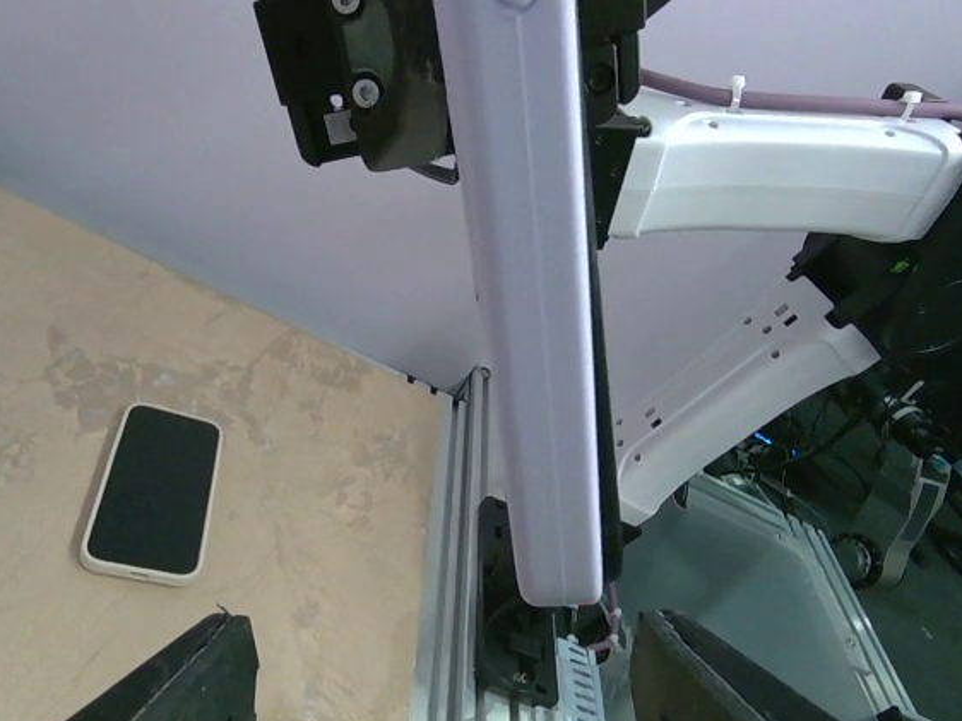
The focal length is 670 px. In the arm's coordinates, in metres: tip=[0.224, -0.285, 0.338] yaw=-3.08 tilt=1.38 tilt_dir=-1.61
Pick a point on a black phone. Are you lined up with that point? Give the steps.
Black phone: pixel (151, 512)
Spot straight below the gripper: below the picture
Offset right in the picture ≈ -0.068 m
Offset up in the picture ≈ 0.263 m
Picture right, in the arm's axes = (cos(yaw), sin(yaw)) = (cos(-3.08), sin(-3.08)) = (-0.998, -0.062)
Picture up, in the arm's axes = (-sin(yaw), cos(yaw)) = (0.062, -0.998)
Move = offset right * picture right + offset up * picture up = -0.068 * (-0.998, -0.062) + 0.263 * (0.062, -0.998) = (0.084, -0.258) m
New position = tip + move = (0.224, -0.285) + (0.084, -0.258) = (0.308, -0.543) m
Length of the move = sqrt(0.084^2 + (-0.258)^2) = 0.271 m
Lined up (within 0.02 m)? 0.271 >= 0.02, so no
